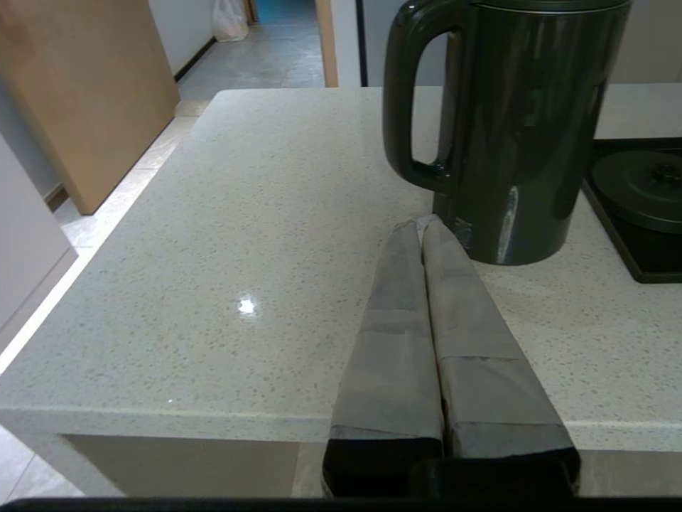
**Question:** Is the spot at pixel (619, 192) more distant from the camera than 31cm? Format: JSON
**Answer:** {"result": true}

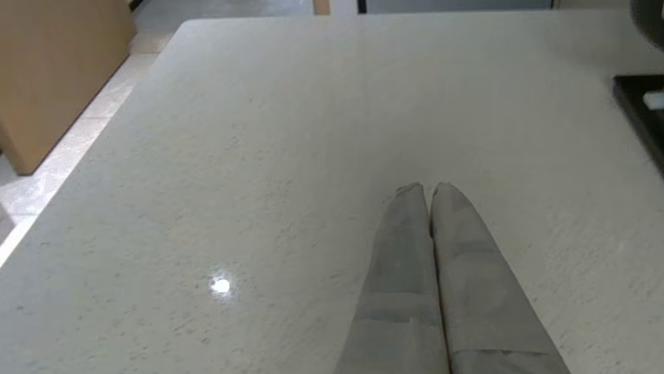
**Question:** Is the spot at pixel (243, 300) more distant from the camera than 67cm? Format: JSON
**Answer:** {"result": false}

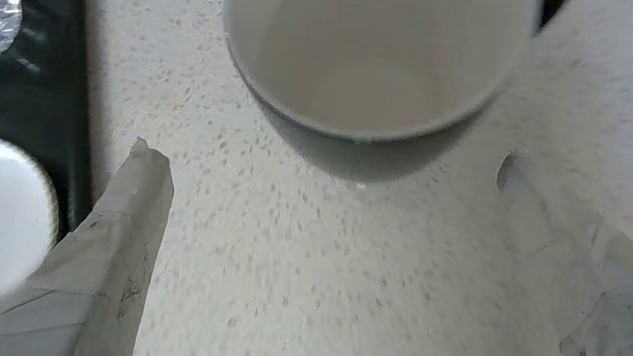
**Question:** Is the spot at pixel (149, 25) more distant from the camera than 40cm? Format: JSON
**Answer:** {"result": false}

